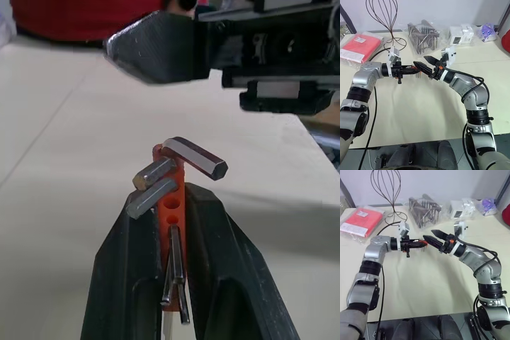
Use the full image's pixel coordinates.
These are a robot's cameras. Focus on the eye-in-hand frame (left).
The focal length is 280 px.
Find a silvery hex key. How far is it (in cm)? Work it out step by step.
Pixel: (193, 156)
Endpoints: (167, 139), (224, 174)
Span in the image = sqrt((224 - 167)**2 + (174 - 139)**2) = 67 px
Real span ~ 2.0 cm
Distance from the camera = focal length * real span / span in the image = 280 * 2.0 / 67 = 8.4 cm
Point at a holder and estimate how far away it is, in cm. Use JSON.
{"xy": [171, 205], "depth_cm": 8.0}
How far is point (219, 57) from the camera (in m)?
0.126
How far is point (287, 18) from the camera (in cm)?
10.5
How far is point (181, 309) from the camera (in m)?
0.068
